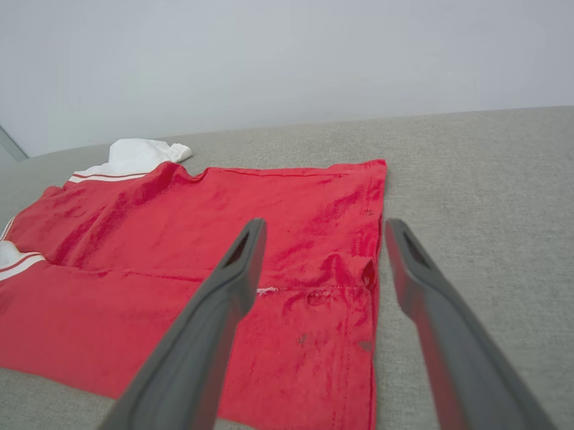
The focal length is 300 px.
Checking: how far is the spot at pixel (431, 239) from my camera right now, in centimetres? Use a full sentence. In this image, the depth of the spot at pixel (431, 239) is roughly 21.7 centimetres.
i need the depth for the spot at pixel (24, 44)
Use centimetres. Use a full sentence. Seen from the camera, the spot at pixel (24, 44) lies at a depth of 69.4 centimetres.
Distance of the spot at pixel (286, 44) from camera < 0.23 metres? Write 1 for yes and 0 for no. 0
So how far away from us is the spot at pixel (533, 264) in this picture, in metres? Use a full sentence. The camera is separated from the spot at pixel (533, 264) by 0.183 metres.
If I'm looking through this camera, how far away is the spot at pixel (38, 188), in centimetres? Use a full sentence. The camera is separated from the spot at pixel (38, 188) by 46.7 centimetres.
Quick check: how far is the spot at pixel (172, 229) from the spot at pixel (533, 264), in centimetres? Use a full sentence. The distance of the spot at pixel (172, 229) from the spot at pixel (533, 264) is about 30.0 centimetres.
